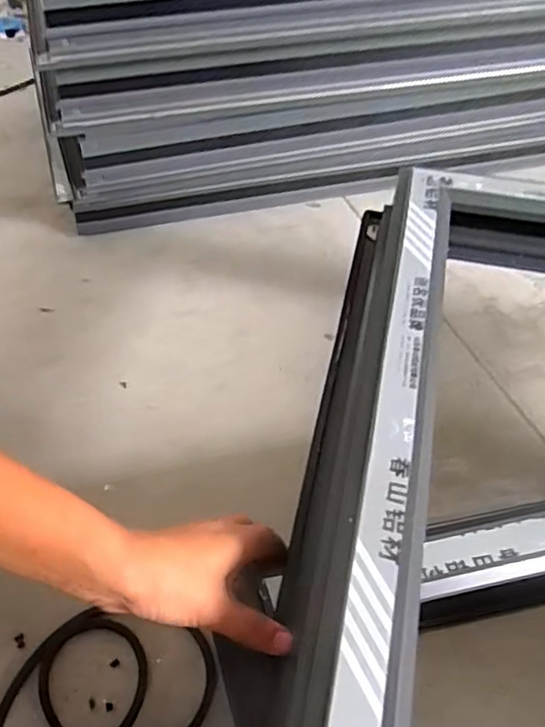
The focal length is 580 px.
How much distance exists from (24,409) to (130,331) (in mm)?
178

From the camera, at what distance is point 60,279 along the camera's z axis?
2.711 ft

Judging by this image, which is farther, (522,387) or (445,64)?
(445,64)

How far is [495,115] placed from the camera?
3.259ft

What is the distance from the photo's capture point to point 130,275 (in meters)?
0.84

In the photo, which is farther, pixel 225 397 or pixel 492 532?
pixel 225 397

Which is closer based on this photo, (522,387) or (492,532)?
(492,532)

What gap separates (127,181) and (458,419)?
0.54 metres

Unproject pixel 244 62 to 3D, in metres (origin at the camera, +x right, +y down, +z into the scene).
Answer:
(-0.051, -0.367, 0.822)

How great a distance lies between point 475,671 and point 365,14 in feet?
2.52

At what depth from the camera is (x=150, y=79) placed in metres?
0.79

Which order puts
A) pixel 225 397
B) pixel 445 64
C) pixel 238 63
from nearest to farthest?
pixel 225 397, pixel 238 63, pixel 445 64

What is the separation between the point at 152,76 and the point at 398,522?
2.214 feet

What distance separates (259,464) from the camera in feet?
2.11

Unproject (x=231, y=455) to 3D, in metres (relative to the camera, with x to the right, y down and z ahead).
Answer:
(-0.053, 0.114, 0.649)

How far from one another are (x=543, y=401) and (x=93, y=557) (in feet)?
2.00

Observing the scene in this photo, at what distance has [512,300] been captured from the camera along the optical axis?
857 millimetres

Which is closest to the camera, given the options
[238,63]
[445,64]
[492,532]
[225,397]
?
[492,532]

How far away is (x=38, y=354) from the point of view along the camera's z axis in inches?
28.13

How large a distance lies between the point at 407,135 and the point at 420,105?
40 mm

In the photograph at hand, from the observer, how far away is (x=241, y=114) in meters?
0.85

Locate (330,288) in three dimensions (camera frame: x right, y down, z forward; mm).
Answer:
(68, -87, 856)

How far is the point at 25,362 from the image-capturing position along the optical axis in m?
0.70
